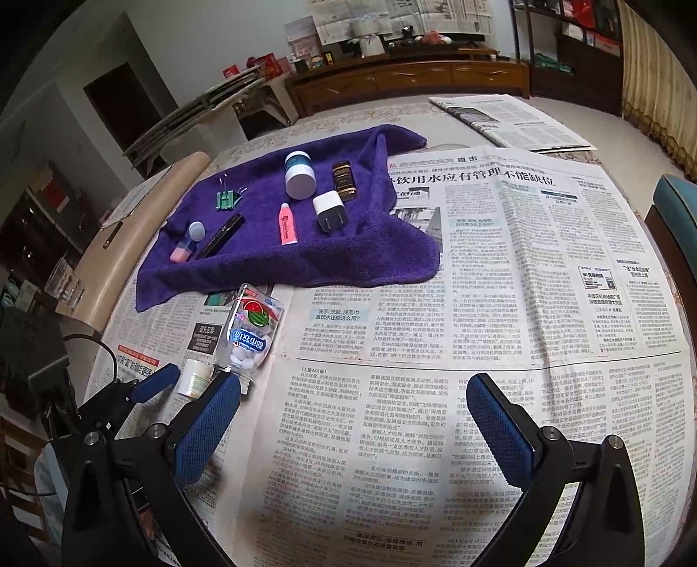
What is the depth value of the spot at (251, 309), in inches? 7.5 inches
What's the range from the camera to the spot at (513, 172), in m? 0.235 meters
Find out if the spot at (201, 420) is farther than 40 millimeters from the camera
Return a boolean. True
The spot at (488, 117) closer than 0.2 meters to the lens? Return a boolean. False
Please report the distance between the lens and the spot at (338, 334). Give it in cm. 19.5 centimeters
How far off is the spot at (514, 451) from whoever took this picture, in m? 0.064 meters
